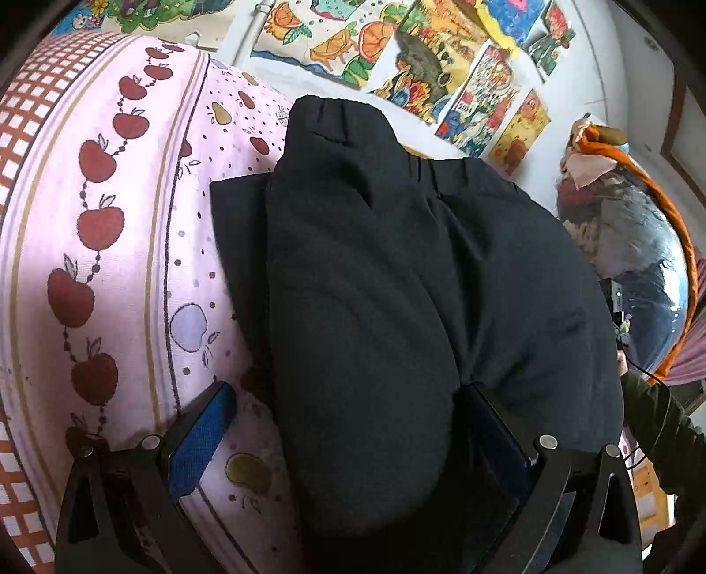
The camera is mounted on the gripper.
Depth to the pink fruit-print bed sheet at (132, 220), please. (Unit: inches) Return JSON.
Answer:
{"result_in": 2.5}
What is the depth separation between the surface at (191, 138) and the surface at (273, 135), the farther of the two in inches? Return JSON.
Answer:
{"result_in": 3.0}
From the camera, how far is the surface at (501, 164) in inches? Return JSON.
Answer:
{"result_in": 33.1}
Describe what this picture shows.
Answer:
A wrist-camera view shows a two-jawed gripper over a black garment lying on a pink fruit-print sheet, with colourful pictures on the white wall behind and a bulging clear plastic bag off to the right.
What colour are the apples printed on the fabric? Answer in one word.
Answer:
Red
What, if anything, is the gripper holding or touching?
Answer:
One of its jaws is against a piece of black fabric.
